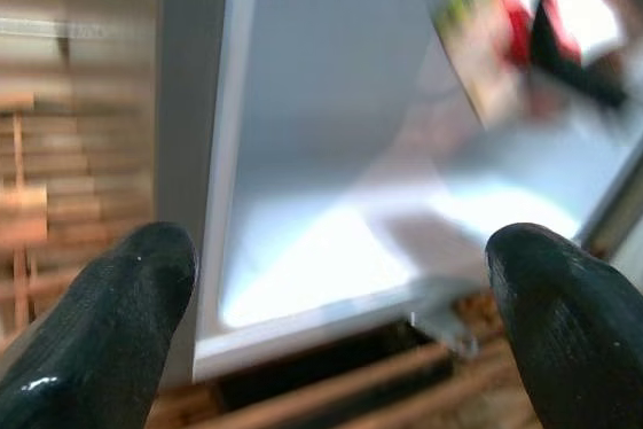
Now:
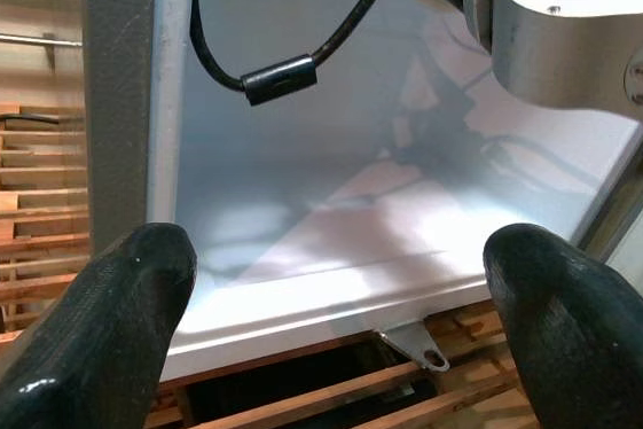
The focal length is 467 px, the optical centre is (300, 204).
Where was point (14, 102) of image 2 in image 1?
[27, 92]
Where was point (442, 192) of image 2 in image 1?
[460, 172]
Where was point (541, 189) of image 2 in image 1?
[559, 168]
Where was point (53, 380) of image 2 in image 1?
on the gripper
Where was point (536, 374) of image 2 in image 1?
on the gripper
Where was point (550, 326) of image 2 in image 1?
on the gripper
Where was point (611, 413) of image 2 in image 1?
on the gripper
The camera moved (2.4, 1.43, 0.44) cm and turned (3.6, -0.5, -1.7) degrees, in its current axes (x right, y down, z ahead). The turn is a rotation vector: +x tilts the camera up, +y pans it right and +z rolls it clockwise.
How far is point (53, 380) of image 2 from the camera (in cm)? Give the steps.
In image 1: it moves with the camera, so can't triangulate
Depth ≈ 5.6 cm
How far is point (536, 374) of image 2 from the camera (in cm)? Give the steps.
In image 1: it moves with the camera, so can't triangulate
Depth ≈ 8.0 cm
